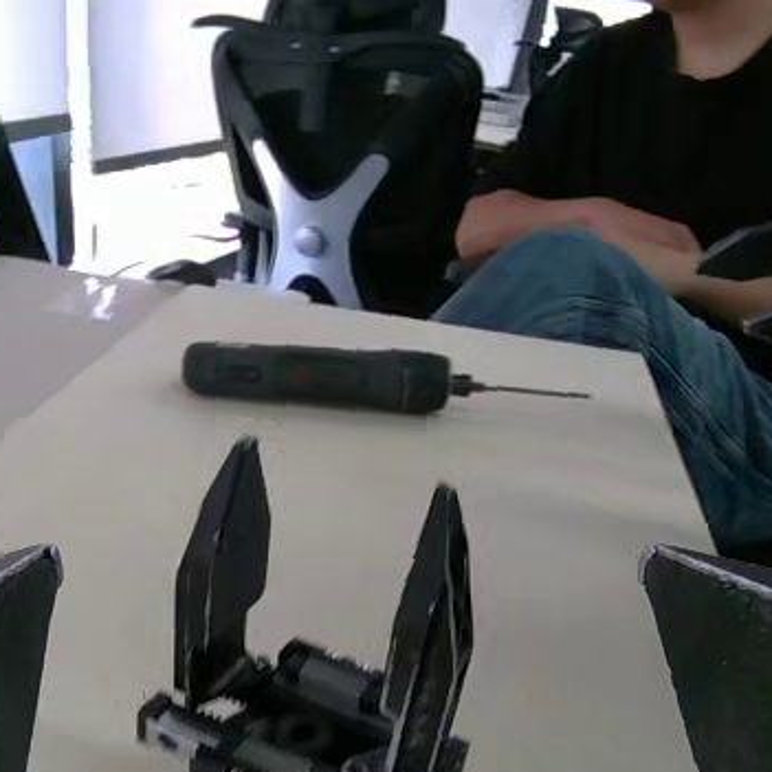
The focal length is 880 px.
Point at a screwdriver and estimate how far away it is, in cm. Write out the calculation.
Pixel: (396, 381)
Endpoints: (183, 363), (591, 397)
Span in pixels = √((591 - 183)² + (397 - 363)²) = 409 px
Actual span ≈ 28.5 cm
Depth = focal length × actual span / span in pixels = 880 × 28.5 / 409 = 61.3 cm
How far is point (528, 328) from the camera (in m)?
0.81
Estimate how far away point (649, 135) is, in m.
0.94
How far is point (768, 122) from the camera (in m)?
0.88
